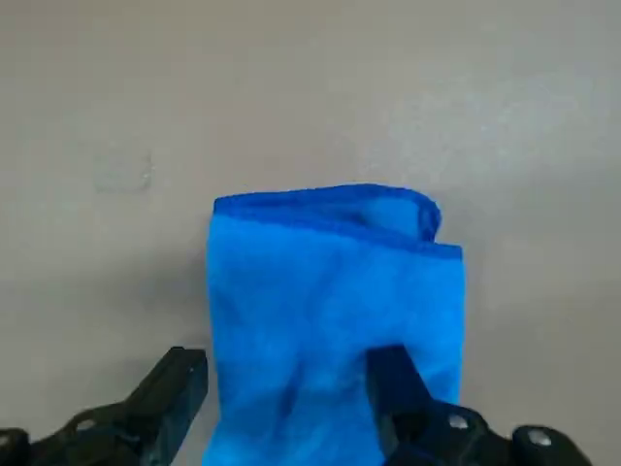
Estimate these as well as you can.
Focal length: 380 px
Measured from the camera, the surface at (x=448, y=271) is 0.14 m away.
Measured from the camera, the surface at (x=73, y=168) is 0.19 m away.
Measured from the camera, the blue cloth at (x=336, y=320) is 0.14 m away.
